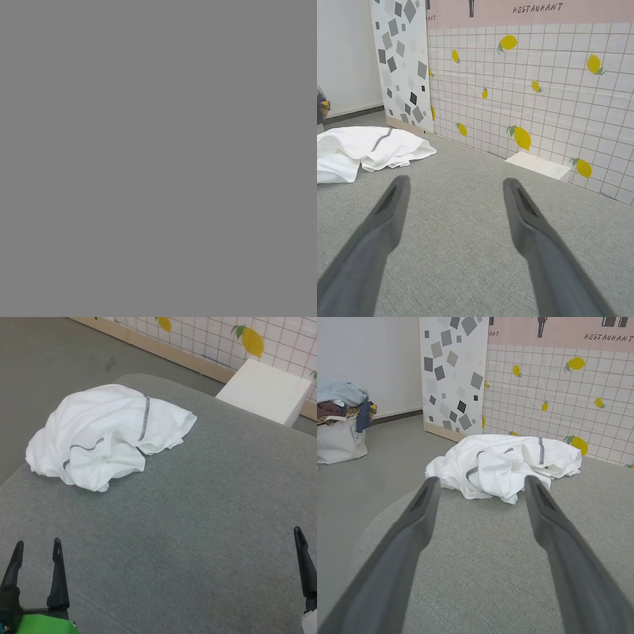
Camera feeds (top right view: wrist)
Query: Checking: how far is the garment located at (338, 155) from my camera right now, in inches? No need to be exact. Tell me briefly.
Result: The camera sees the garment located at (338, 155) at a depth of 16 inches.
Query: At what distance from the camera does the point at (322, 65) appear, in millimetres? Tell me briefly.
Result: Looking through the camera, the point at (322, 65) is about 1569 millimetres away.
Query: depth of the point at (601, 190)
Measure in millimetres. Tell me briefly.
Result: In this image, the depth of the point at (601, 190) is roughly 882 millimetres.
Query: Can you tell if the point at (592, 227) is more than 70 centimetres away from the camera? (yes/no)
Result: No
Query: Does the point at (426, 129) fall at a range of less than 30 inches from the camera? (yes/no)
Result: No
